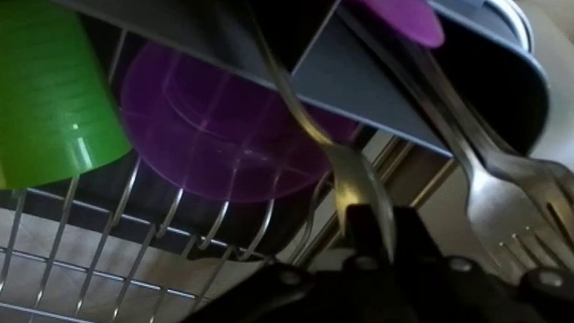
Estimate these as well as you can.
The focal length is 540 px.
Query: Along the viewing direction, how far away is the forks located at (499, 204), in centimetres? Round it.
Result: 23
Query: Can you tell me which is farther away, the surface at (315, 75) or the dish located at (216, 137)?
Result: dish located at (216, 137)
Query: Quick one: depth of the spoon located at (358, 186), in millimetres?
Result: 169
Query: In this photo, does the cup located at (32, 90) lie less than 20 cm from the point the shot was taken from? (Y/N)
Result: N
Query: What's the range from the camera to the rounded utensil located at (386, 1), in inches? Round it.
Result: 6
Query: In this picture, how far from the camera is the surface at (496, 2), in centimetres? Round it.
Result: 22
